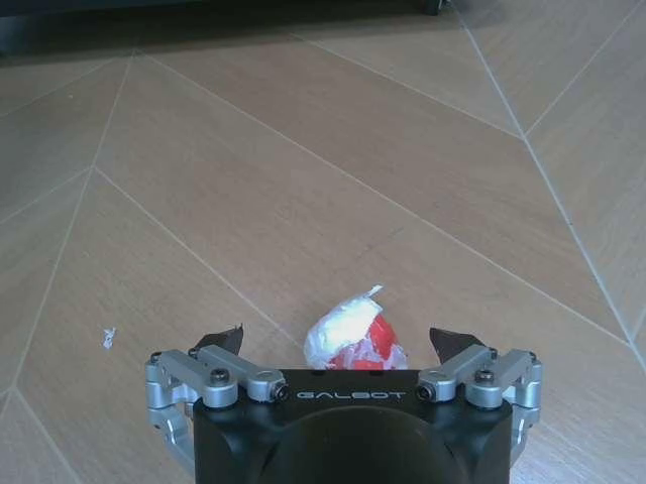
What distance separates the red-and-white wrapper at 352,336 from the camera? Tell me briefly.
The red-and-white wrapper at 352,336 is at a depth of 21.1 cm.

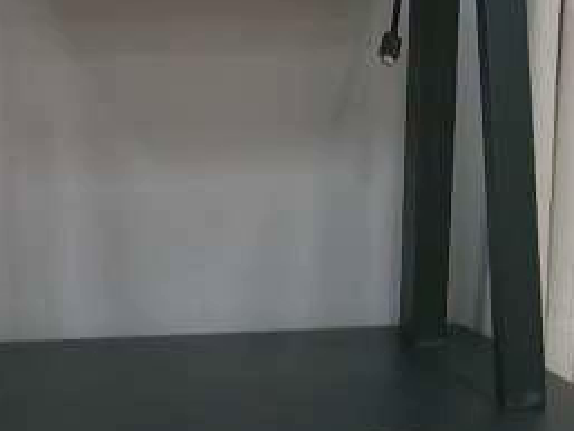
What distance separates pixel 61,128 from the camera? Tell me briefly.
Pixel 61,128 is at a depth of 102.2 cm.

